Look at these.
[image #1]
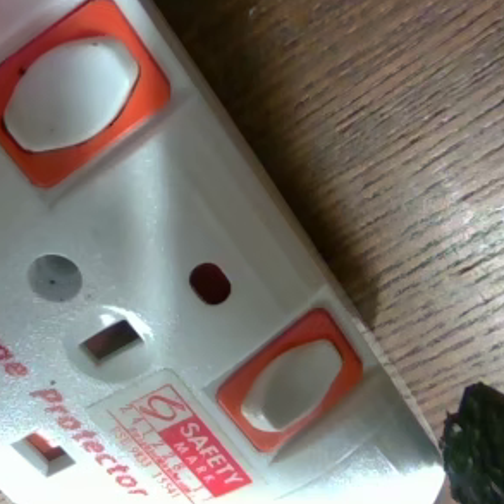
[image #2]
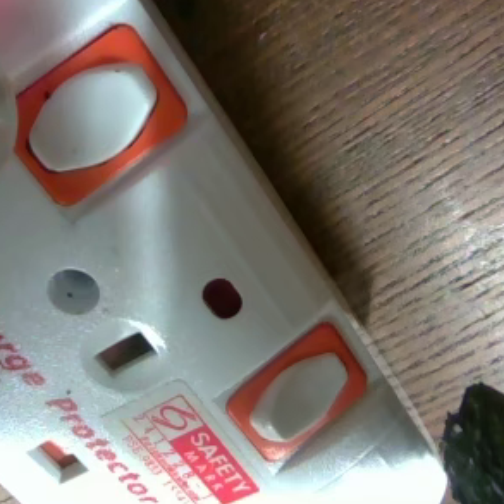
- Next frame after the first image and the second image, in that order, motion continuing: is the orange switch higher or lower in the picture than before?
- Higher
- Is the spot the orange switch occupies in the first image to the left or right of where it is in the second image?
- Right
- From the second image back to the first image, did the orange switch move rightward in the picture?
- Yes
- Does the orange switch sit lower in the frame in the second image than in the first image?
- No
